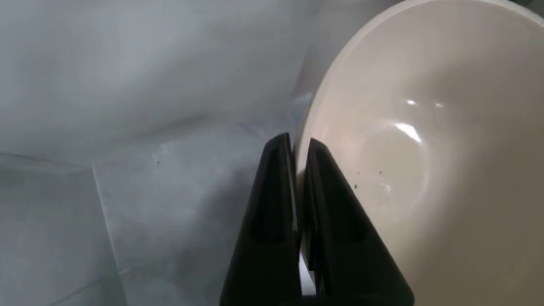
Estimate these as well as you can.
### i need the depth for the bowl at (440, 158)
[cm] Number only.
17.1

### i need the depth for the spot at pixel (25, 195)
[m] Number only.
0.461

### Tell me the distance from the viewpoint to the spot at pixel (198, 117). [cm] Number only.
52.1

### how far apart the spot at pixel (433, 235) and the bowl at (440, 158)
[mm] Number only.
41

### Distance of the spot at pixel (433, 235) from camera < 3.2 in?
no

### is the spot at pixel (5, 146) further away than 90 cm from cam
no

